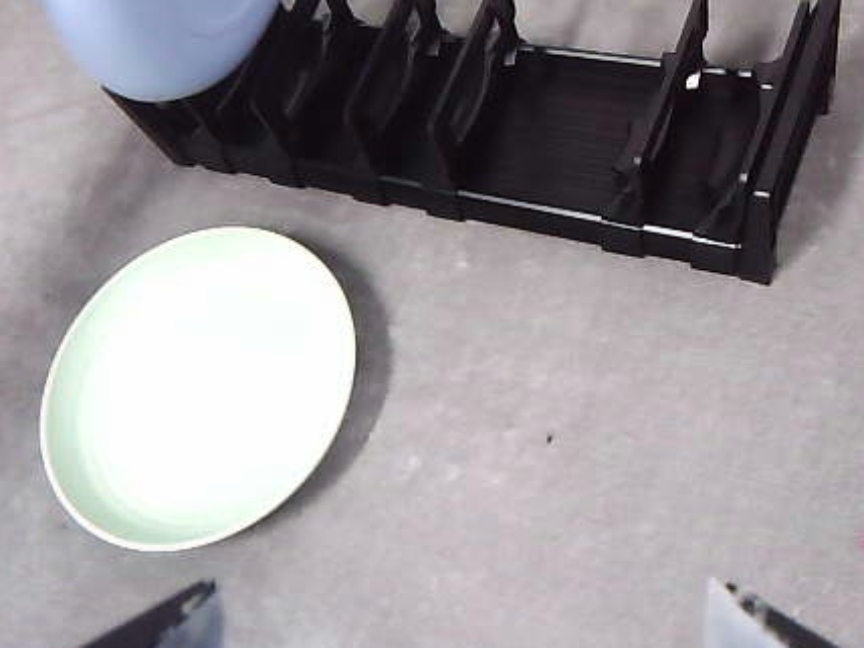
If this image were projected onto a see-through screen, is the black plate rack at [665, 158] on the right or left for viewers on the projector's side? Format: JSON
Answer:
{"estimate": "right"}
Someone directly in front of the camera, looking back at it, wants to face the pale green plate at [198, 382]. Should they turn left or right? Format: JSON
Answer:
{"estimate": "right"}
Rotating the image by a half turn, which half holds the black plate rack at [665, 158], right or left? Format: JSON
Answer:
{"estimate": "left"}
